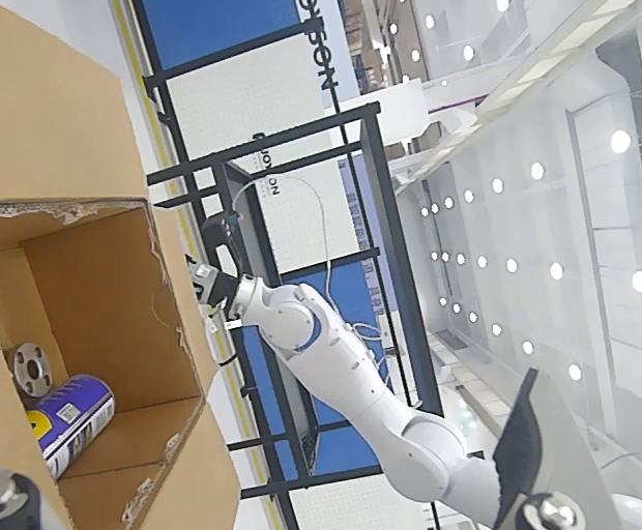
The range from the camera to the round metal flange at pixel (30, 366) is 0.44m.
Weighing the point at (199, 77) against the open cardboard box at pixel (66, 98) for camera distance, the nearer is the open cardboard box at pixel (66, 98).
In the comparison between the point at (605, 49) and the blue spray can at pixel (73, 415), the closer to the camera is the blue spray can at pixel (73, 415).
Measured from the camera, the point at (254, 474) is 3.06m away.
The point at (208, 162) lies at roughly 1.09m from the camera.
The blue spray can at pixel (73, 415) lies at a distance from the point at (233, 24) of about 3.25m.
